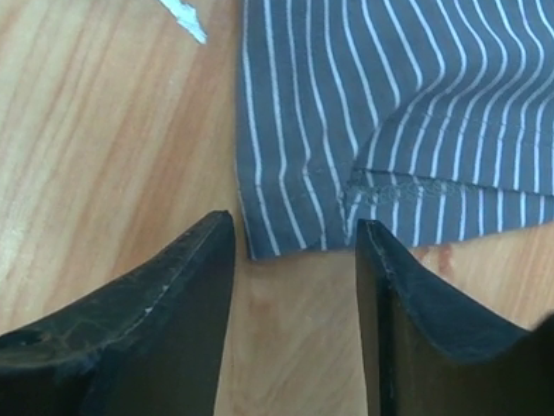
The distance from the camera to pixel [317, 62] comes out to 15 cm.
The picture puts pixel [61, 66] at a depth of 14 cm.
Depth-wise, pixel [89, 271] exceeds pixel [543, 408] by 11 cm.
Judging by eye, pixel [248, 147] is 15 cm from the camera.
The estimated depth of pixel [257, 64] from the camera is 15 cm.
